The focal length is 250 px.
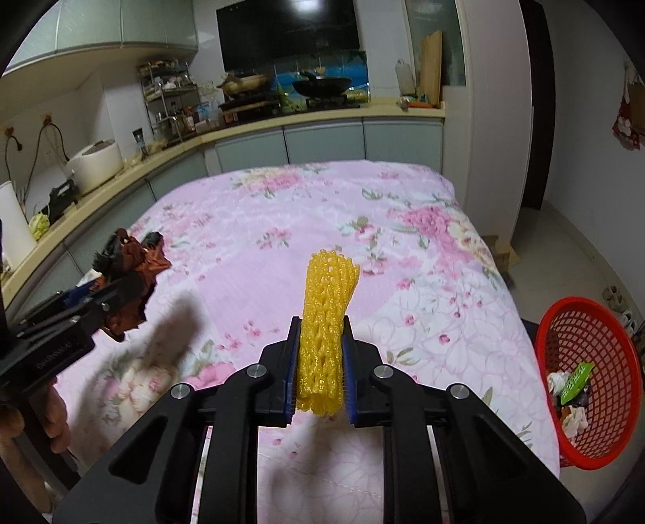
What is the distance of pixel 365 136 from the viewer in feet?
3.250

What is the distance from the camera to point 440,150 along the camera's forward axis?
3.217 feet

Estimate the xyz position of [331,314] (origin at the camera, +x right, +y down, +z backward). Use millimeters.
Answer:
(5, 21, -107)

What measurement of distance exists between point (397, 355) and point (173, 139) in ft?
4.979

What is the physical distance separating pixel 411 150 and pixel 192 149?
1.037 m

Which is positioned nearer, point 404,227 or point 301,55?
point 404,227

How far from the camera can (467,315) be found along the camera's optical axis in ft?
0.575

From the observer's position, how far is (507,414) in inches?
4.12

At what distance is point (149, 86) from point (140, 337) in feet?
4.966

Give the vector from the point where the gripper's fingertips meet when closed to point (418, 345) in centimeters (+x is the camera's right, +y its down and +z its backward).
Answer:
(7.0, 2.2, -3.4)

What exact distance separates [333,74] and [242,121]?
0.668 meters

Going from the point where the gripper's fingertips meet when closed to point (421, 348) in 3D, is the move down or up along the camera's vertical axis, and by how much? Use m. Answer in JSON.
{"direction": "down", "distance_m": 0.024}

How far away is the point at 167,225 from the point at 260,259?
257 mm

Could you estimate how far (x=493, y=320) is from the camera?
165mm

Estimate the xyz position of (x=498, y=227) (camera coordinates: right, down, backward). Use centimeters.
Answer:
(80.8, -16.8, -90.7)

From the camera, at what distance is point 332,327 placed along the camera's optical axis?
0.337ft

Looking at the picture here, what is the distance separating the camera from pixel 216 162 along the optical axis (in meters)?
1.116

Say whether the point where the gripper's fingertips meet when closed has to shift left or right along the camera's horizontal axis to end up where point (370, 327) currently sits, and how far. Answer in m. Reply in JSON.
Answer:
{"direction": "right", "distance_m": 0.038}

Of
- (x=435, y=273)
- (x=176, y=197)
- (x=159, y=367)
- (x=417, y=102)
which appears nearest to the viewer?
(x=159, y=367)

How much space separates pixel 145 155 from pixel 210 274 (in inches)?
46.70

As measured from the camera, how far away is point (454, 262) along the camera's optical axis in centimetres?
22.4

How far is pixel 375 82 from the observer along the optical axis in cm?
122.2

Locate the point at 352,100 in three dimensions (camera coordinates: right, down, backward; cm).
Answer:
(19.3, -99.3, -125.0)

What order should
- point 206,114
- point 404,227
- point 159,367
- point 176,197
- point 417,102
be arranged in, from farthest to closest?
point 206,114
point 417,102
point 176,197
point 404,227
point 159,367

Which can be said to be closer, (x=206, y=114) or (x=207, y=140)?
(x=207, y=140)

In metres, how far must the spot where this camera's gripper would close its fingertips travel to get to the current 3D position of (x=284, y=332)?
0.077

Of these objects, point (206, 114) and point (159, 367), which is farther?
point (206, 114)
